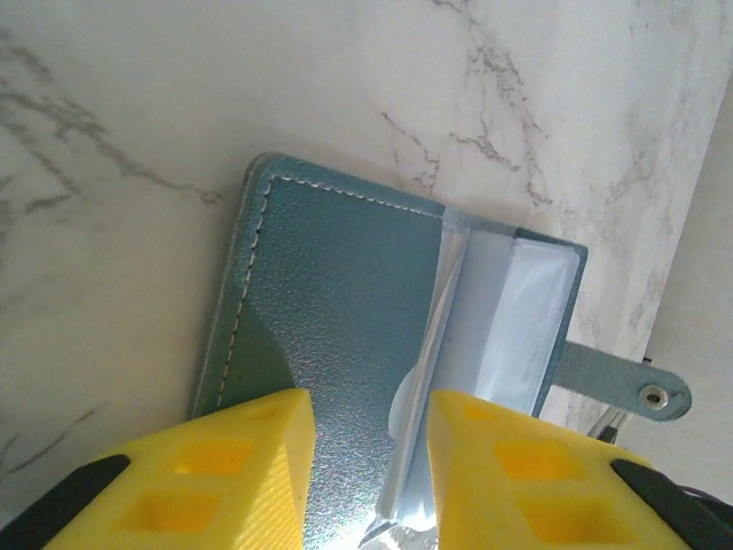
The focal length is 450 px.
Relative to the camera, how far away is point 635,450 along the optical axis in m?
0.683

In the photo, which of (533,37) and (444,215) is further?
(533,37)

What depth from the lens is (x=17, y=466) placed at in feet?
0.200

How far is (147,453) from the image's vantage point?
65mm

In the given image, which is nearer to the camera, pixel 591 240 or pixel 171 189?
pixel 171 189

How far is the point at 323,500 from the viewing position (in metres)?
0.107

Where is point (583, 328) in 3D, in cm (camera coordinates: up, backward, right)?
(-3.5, -28.1, 13.8)

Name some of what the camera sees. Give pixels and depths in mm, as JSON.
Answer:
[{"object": "small strap", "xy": [624, 384], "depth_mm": 173}, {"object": "teal wallet", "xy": [331, 298], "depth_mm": 92}]

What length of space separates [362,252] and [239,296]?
0.095 feet

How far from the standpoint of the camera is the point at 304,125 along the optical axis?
0.082m

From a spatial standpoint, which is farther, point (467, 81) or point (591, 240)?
point (591, 240)

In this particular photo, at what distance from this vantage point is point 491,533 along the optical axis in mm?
53

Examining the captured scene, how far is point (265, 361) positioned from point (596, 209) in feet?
0.693

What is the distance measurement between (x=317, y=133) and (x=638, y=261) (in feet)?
1.190

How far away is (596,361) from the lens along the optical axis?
0.585 ft

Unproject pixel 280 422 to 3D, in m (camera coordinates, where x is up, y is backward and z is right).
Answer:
(-0.025, -0.075, -0.014)

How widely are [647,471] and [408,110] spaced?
81 millimetres

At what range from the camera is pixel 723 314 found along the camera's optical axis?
0.584 metres
